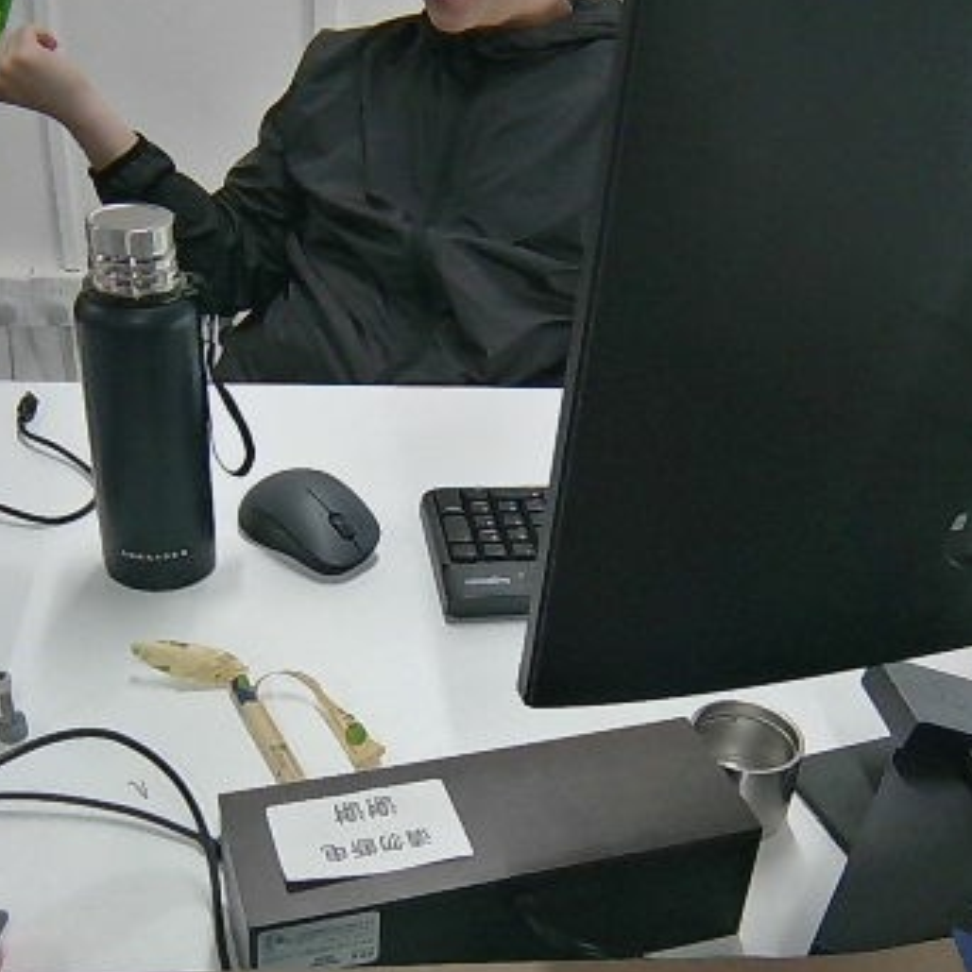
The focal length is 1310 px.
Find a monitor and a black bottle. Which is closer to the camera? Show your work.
Monitor: pixel (953, 208), depth ≈ 43.2 cm
Black bottle: pixel (134, 307), depth ≈ 72.2 cm
Depths: 43.2 < 72.2
Closer to the camera: monitor
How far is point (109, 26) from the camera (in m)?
2.013
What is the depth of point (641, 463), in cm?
45.9
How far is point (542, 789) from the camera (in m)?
0.586
